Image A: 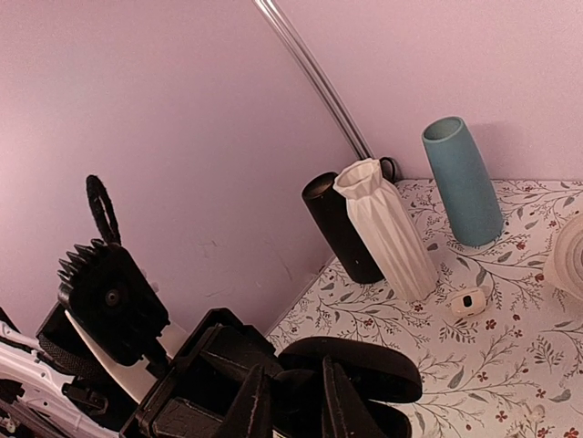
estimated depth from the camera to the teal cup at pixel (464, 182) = 0.410 metres
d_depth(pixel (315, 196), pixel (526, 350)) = 0.198 metres
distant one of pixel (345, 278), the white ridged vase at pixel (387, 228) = pixel (345, 278)
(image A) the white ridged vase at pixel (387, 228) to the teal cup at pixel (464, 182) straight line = 0.144 metres
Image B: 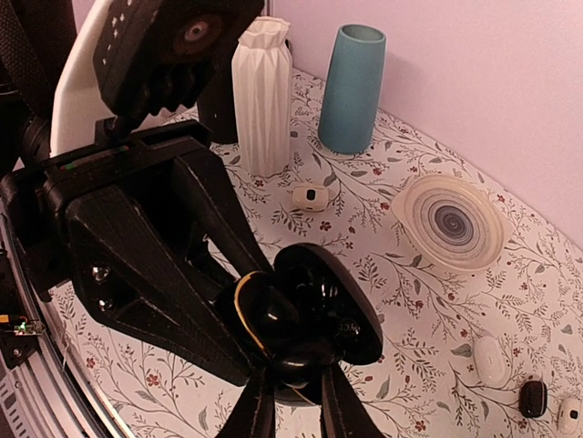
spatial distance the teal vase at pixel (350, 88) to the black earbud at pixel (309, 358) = 0.426 metres
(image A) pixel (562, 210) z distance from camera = 0.394 metres
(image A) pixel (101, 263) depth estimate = 0.105 metres
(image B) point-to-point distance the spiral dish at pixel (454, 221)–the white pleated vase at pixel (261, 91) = 0.350 metres
